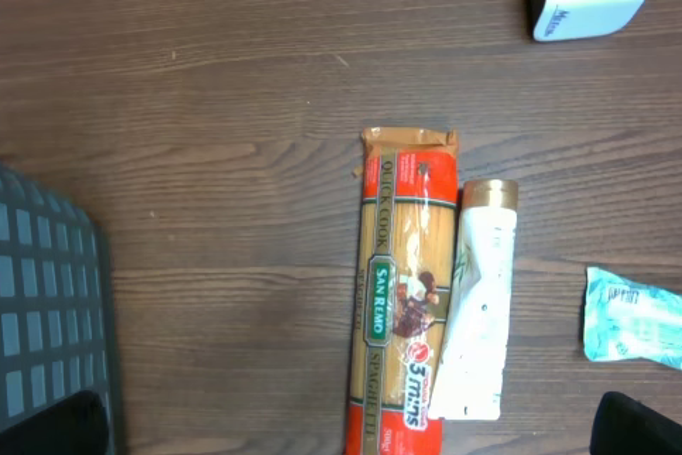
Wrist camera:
Centering the tool tip on the long packet seen at x=404, y=273 calls for a sideways translation of 2.2 in to the right.
Looking through the camera, the long packet seen at x=404, y=273 is about 15.8 in away.
